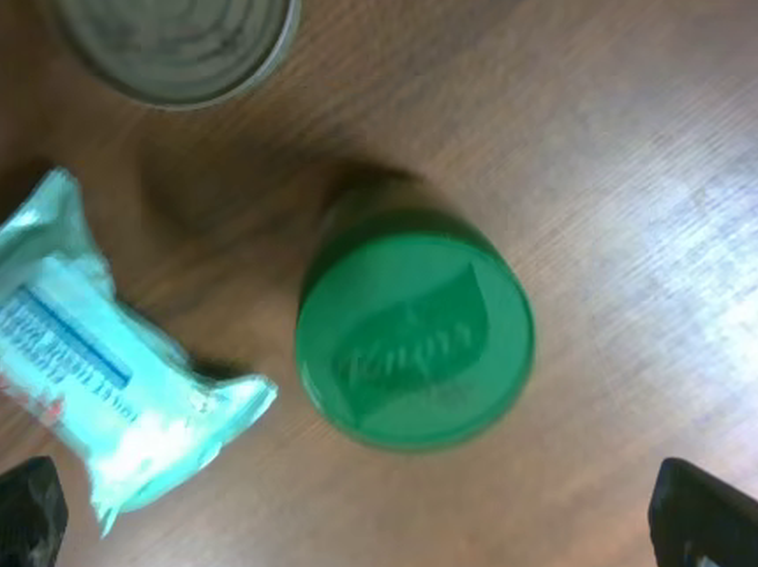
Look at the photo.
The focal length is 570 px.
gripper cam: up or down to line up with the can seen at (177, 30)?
As shown by the wrist cam, the gripper reaches the can seen at (177, 30) in aim by moving up.

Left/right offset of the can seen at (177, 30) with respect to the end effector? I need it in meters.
The side-to-side move that centers the gripper on the can seen at (177, 30) is 0.057 metres to the left.

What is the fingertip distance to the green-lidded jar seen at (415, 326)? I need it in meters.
The green-lidded jar seen at (415, 326) lies roughly 0.063 metres from the fingertips.

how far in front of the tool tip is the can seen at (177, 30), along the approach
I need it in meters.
Projected onto the approach axis, the distance from the fingertips to the can seen at (177, 30) comes to 0.118 metres.

